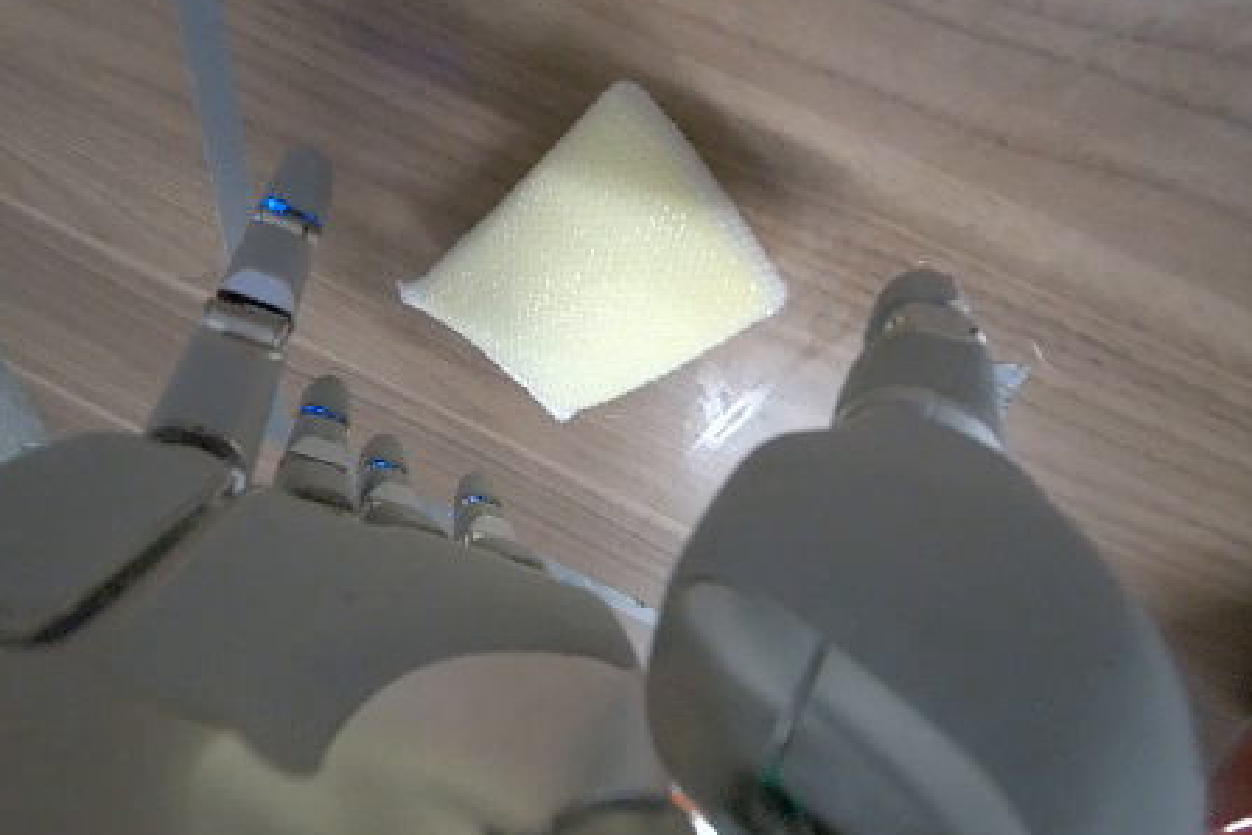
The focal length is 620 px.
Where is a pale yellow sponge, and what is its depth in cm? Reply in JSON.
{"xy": [603, 290], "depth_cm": 18.8}
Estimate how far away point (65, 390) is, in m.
0.409
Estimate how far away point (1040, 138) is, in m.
0.138
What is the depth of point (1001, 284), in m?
0.162
